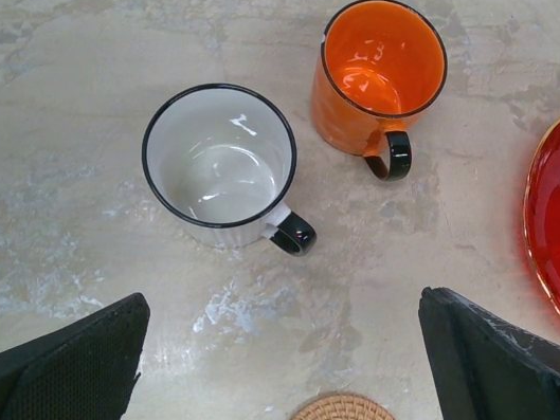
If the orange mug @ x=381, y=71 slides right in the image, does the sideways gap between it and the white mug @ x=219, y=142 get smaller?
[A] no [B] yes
[A] no

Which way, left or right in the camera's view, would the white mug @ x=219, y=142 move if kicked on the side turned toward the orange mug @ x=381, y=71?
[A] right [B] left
[B] left

